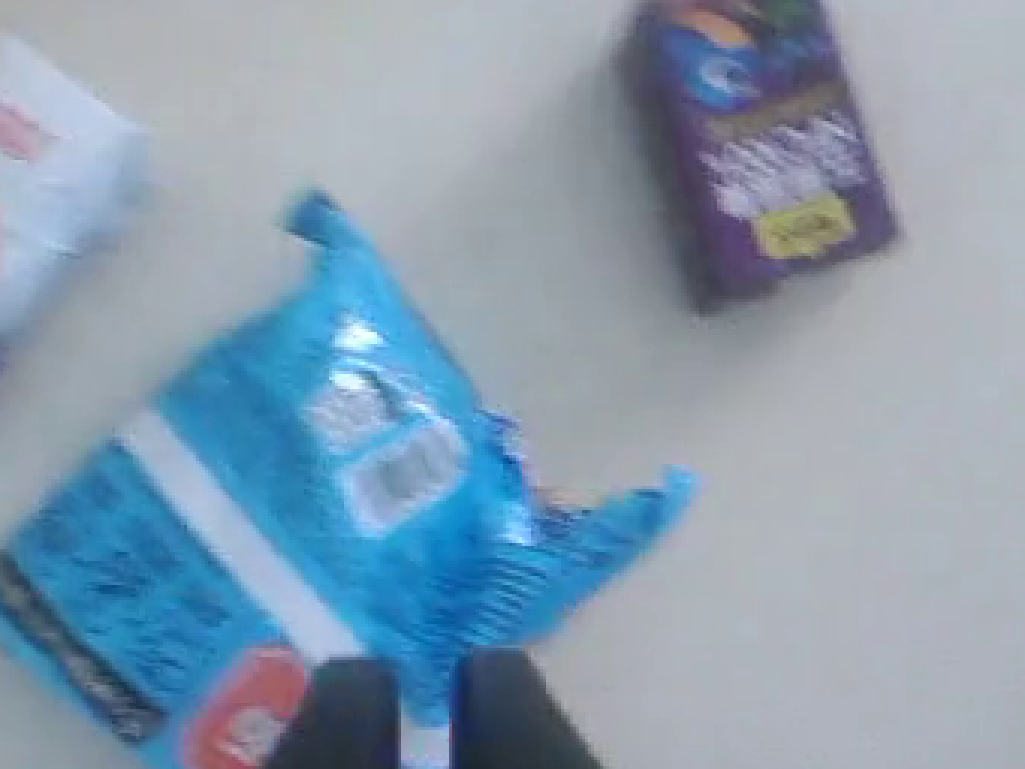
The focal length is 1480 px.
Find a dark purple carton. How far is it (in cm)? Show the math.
Position in the image: (758, 134)
Endpoints: (655, 158), (851, 97)
Size in the image = sqrt((851 - 655)**2 + (158 - 97)**2) = 205 px
Real size ~ 5.1 cm
Distance from the camera = focal length * real size / size in the image = 1480 * 5.1 / 205 = 36.8 cm
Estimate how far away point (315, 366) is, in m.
0.362
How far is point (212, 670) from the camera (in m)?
0.346
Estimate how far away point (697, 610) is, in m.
0.383
